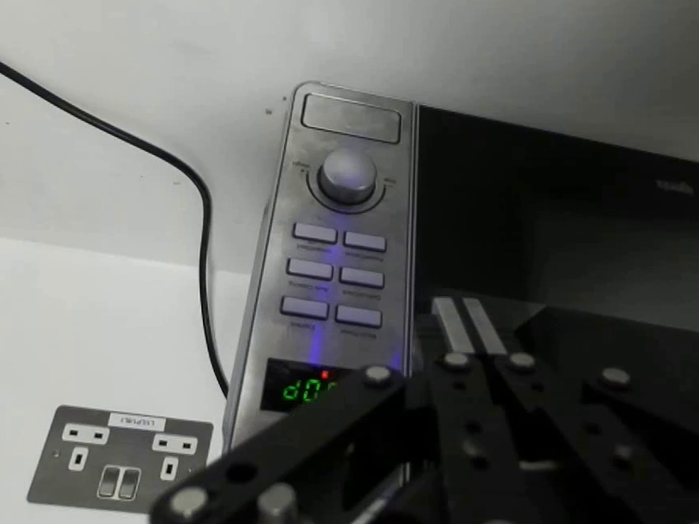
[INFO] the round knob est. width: 3.2 cm.
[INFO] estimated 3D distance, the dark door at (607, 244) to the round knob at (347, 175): 16.2 cm.
